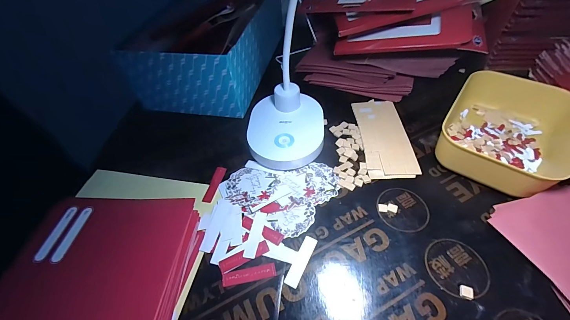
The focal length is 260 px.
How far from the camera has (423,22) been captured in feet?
1.524

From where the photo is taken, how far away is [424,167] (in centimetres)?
37.4

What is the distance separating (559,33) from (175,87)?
26.62 inches

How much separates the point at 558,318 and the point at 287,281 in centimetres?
26.4

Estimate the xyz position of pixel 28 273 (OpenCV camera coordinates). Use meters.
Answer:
(-0.267, 0.119, 0.273)

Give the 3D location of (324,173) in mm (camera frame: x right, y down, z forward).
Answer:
(57, 20, 379)

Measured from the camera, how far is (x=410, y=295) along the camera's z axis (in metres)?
0.271

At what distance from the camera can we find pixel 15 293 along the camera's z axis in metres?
0.262

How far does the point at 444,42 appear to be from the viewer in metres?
0.415

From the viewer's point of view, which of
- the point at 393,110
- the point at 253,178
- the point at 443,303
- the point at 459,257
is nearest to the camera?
the point at 443,303

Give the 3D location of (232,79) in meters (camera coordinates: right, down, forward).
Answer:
(-0.082, -0.127, 0.412)

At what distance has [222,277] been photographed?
0.296 metres

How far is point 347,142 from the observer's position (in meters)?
0.409

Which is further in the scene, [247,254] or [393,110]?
[393,110]

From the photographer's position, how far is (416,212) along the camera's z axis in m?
0.331

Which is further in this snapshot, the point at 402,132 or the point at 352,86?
the point at 352,86

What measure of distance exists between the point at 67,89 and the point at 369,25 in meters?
0.483

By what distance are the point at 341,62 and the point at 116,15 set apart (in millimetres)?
401

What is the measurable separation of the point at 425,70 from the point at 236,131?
35.0cm

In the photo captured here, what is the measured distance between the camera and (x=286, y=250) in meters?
0.311

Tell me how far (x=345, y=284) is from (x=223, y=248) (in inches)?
5.74

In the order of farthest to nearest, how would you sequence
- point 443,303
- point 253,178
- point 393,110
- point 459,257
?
point 393,110 → point 253,178 → point 459,257 → point 443,303

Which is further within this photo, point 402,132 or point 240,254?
point 402,132
